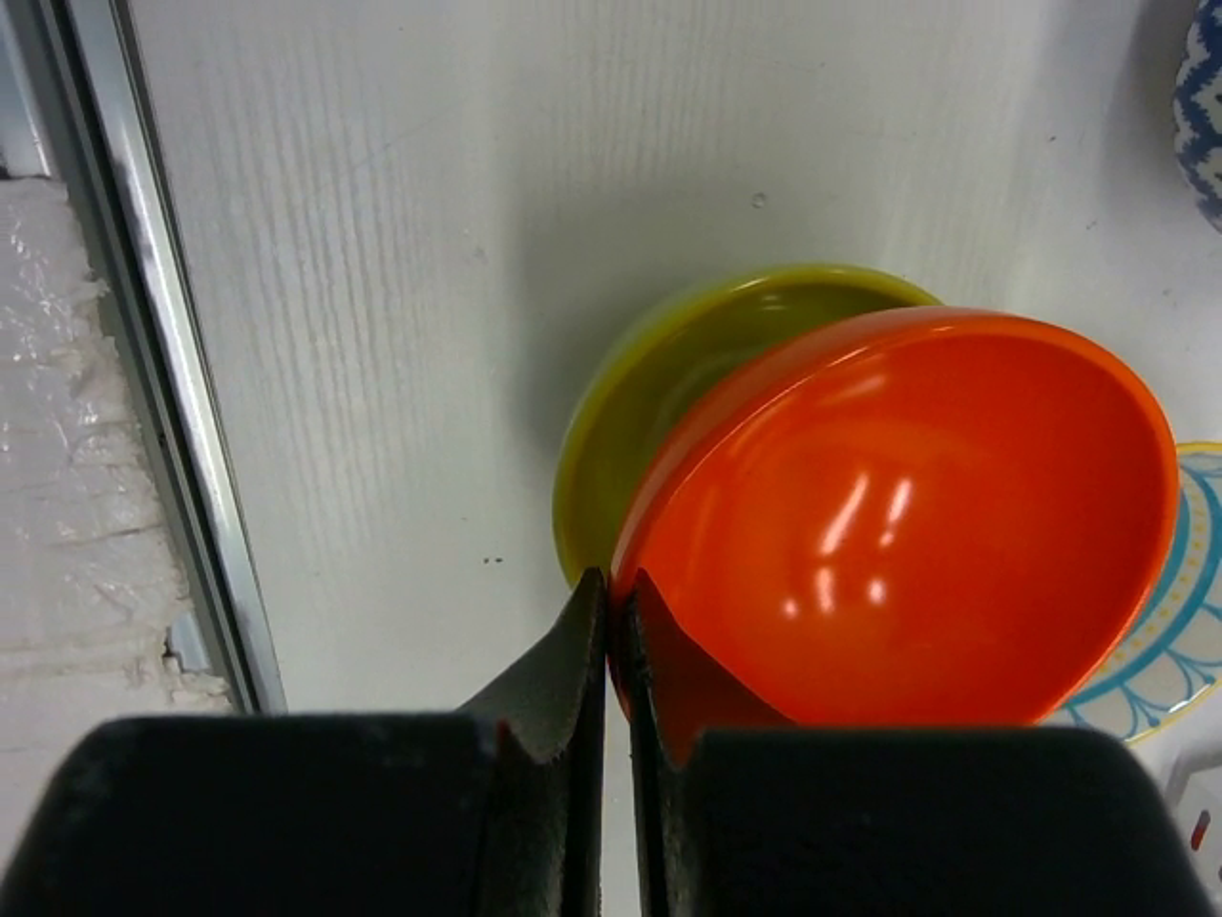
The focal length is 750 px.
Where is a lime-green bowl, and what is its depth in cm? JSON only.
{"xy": [697, 335], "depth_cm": 16.0}
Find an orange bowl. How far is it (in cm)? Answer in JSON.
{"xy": [875, 524], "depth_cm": 17.4}
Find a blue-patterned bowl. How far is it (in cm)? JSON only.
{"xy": [1165, 667], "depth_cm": 25.7}
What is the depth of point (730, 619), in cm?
17.5
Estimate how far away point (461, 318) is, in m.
0.201
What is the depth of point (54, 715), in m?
0.227
